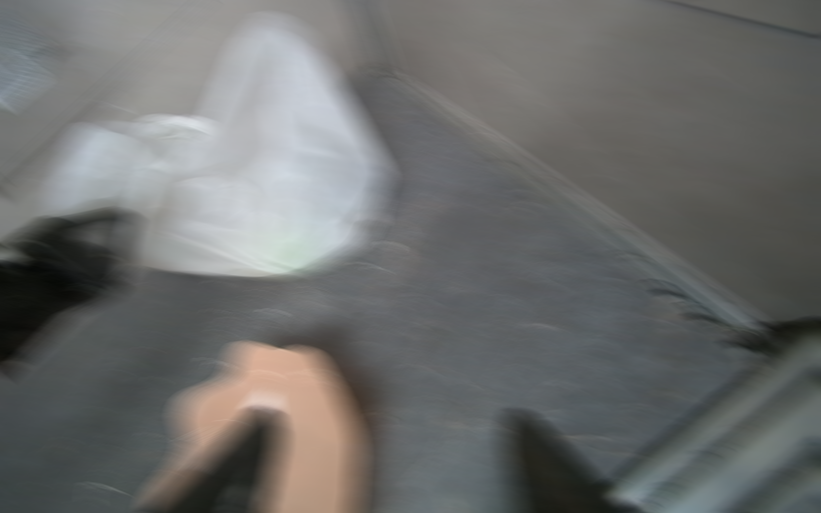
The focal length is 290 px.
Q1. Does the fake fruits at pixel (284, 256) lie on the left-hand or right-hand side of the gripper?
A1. left

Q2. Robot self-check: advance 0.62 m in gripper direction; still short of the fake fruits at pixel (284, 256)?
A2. Nope

